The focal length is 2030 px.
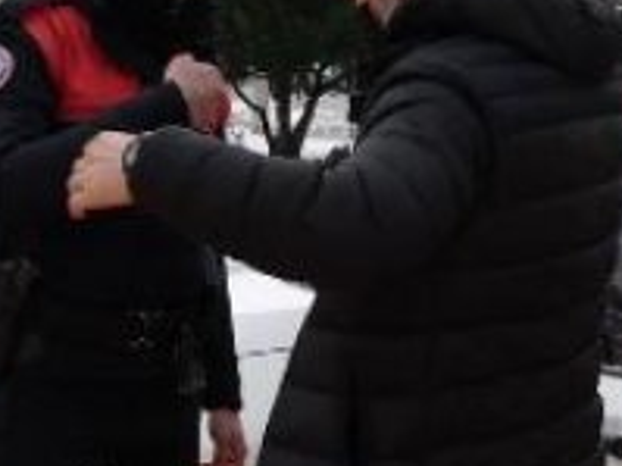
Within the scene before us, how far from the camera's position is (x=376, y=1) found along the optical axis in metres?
2.60

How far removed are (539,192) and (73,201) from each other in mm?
596

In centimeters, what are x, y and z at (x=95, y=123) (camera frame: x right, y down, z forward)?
(-32, -16, 299)

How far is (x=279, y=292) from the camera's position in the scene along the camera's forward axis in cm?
510

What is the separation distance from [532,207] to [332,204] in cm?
27

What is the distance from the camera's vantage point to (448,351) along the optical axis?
243cm

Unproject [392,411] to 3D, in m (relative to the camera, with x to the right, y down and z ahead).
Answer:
(0.10, 0.21, 2.44)

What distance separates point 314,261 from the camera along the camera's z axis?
7.64 ft

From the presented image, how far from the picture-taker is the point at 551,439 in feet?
8.33

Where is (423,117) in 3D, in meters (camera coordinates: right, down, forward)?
(0.13, -0.14, 2.36)

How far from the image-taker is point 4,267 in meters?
3.27

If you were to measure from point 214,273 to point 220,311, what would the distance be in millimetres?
112

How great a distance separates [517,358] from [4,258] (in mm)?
1118

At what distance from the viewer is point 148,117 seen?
2.98 metres

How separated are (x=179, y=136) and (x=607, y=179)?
54cm

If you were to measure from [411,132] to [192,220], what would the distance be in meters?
0.28

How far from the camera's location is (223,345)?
357 centimetres

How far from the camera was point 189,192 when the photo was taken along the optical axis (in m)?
2.40
